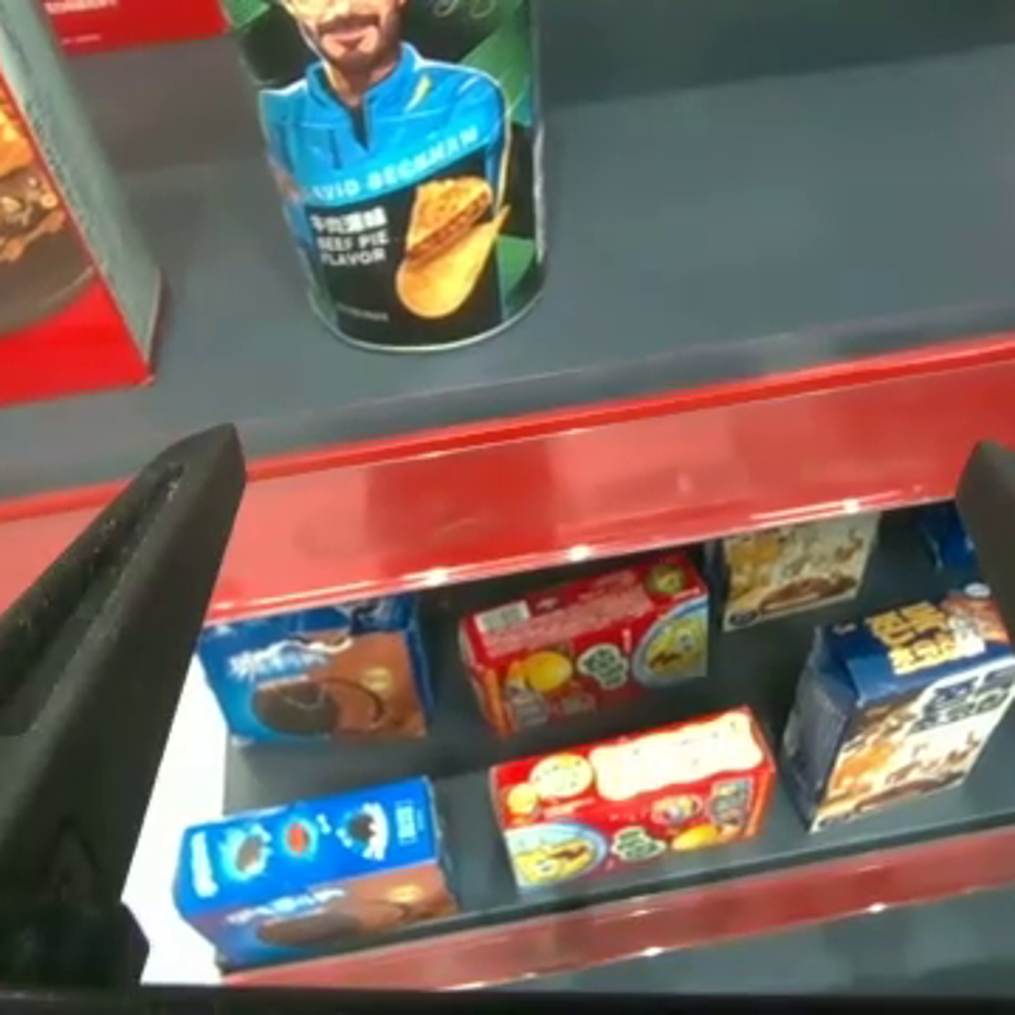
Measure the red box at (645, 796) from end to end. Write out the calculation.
Real span ≈ 14.3 cm
Edges: (503, 830), (775, 766)
Span in pixels = √((775 - 503)² + (830 - 766)²) = 279 px
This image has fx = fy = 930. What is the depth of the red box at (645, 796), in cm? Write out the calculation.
Distance from the camera = focal length × real span / span in pixels = 930 × 14.3 / 279 = 47.7 cm
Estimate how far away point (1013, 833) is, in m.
0.514
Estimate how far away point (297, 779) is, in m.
0.560
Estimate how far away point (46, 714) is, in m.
0.081
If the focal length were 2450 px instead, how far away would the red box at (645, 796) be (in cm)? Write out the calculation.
Distance from the camera = focal length × real span / span in pixels = 2450 × 14.3 / 279 = 125.6 cm
